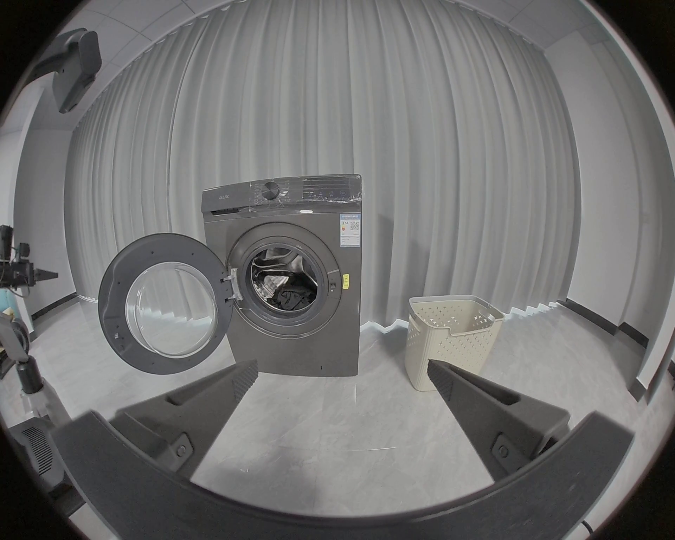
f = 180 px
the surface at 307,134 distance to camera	35.3 in
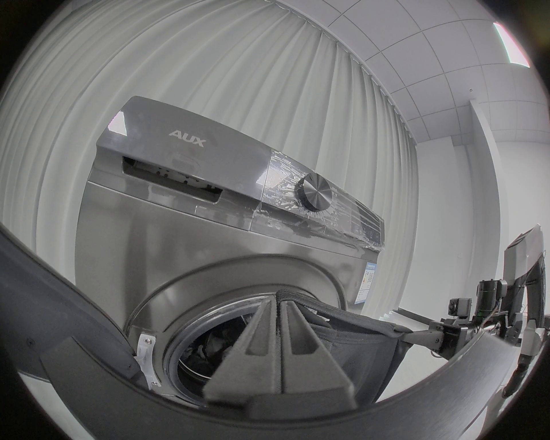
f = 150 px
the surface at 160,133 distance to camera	4.9 in
